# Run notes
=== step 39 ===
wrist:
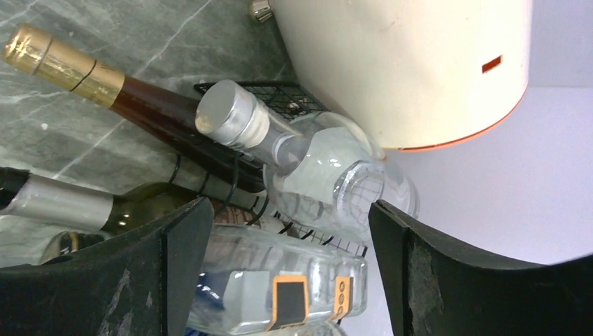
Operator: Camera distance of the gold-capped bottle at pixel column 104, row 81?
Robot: 8.3 inches
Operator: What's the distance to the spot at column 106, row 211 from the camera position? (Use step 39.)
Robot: 8.7 inches
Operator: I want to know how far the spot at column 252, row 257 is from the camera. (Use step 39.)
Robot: 7.5 inches
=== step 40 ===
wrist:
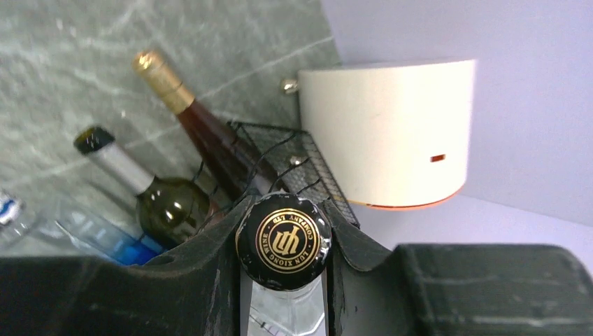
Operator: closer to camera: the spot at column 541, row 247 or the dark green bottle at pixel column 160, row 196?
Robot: The spot at column 541, row 247
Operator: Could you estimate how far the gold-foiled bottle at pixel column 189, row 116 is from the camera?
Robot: 12.7 inches
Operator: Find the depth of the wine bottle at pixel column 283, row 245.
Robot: 3.8 inches
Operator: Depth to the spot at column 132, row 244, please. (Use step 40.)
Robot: 13.0 inches
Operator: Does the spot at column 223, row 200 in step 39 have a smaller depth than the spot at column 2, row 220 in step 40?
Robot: No
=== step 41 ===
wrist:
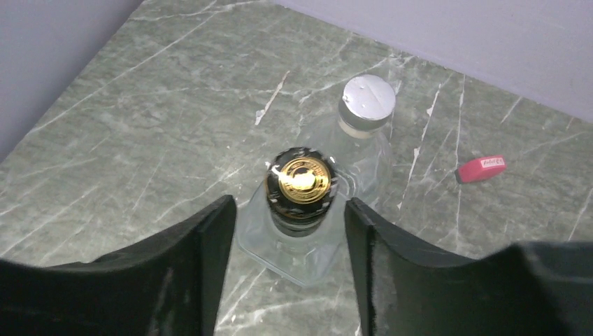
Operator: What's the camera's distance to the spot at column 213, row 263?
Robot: 4.4 inches
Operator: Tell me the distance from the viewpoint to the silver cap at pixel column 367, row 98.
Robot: 7.2 inches
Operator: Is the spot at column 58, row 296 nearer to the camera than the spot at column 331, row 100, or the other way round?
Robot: The spot at column 58, row 296
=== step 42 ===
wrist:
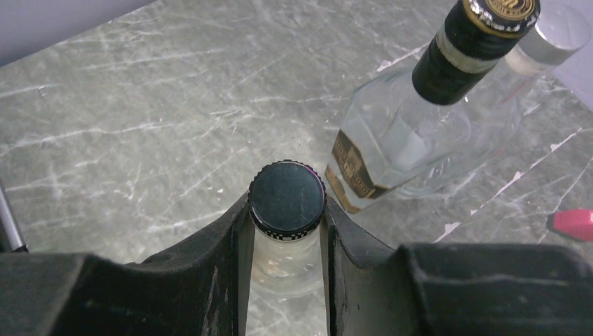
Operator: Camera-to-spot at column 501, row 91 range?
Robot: 8.1 inches
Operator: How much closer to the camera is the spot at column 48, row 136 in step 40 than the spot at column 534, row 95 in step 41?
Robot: 7.1 inches
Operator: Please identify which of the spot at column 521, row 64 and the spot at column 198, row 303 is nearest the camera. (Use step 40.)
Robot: The spot at column 198, row 303
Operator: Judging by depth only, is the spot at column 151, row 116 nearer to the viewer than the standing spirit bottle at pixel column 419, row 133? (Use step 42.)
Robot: No
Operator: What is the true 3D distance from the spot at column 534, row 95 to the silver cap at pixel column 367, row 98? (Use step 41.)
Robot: 16.9 inches
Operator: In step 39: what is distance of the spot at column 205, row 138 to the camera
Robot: 10.6 inches
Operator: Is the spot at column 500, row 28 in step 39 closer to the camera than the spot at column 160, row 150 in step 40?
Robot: Yes
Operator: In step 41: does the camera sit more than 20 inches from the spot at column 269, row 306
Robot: No
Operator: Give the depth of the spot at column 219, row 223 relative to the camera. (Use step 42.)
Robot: 4.2 inches
